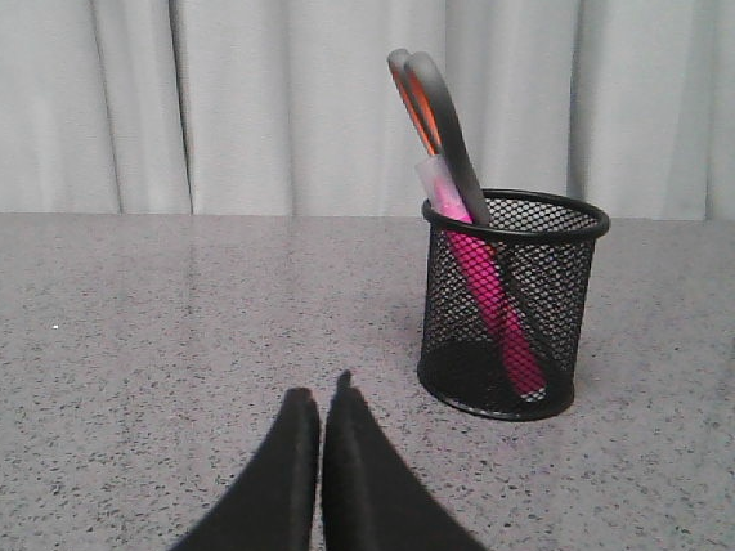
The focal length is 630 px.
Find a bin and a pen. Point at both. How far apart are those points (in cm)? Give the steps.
Bin: at (552, 331), depth ≈ 29.9 cm
Pen: at (485, 285), depth ≈ 29.2 cm
Gap across the image ≈ 3.9 cm
Depth gap = 29.9 − 29.2 = 0.7 cm
Straight-line distance = √(gap across the image² + depth gap²) = √(3.9² + 0.7²) = 4.0 cm
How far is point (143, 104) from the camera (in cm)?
61.6
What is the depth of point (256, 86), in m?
0.618
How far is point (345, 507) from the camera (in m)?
0.081
